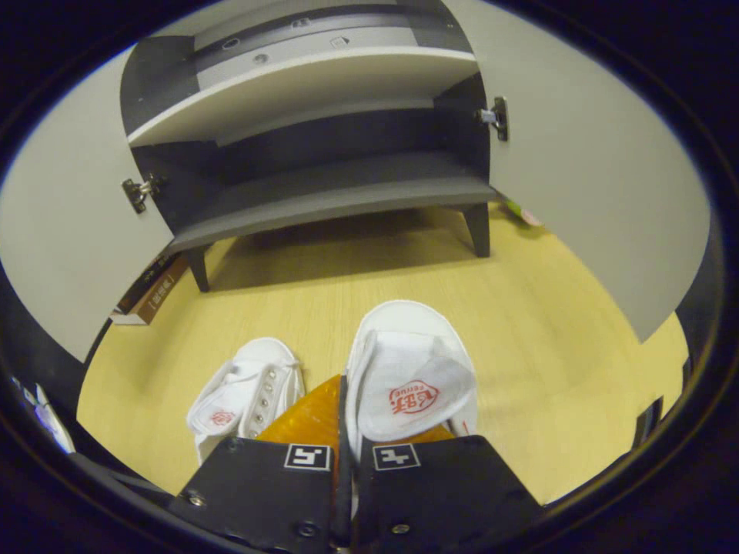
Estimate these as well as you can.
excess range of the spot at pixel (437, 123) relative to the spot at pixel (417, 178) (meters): 0.135
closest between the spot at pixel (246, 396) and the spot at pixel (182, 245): spot at pixel (246, 396)
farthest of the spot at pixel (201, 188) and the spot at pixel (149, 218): spot at pixel (201, 188)
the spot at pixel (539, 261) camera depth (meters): 0.325
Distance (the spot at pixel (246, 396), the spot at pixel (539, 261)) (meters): 0.429
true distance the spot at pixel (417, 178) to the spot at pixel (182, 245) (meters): 0.356
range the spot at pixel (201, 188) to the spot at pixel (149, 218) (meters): 0.172
